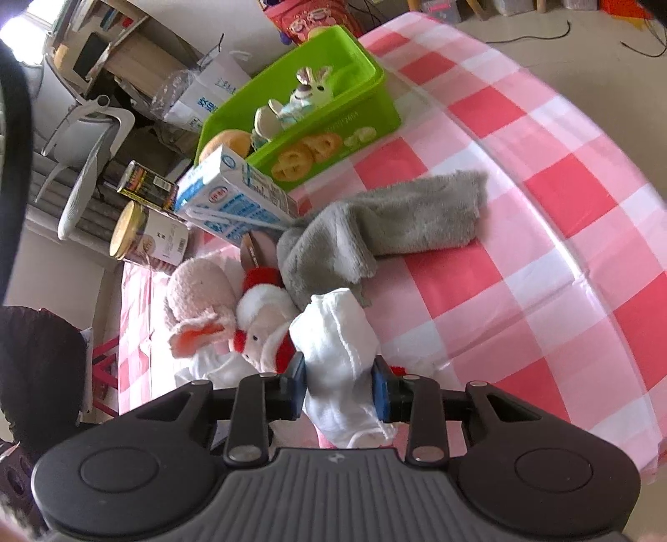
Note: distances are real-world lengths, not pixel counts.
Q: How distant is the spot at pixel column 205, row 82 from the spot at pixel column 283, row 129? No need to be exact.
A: Roughly 97 centimeters
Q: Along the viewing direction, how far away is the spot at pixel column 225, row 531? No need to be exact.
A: Roughly 3 centimeters
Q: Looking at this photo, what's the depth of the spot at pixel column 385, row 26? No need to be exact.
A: Roughly 35 centimeters
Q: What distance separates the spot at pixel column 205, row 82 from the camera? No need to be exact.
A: Roughly 87 centimeters
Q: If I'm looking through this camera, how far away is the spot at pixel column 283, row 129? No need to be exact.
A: Roughly 25 centimeters
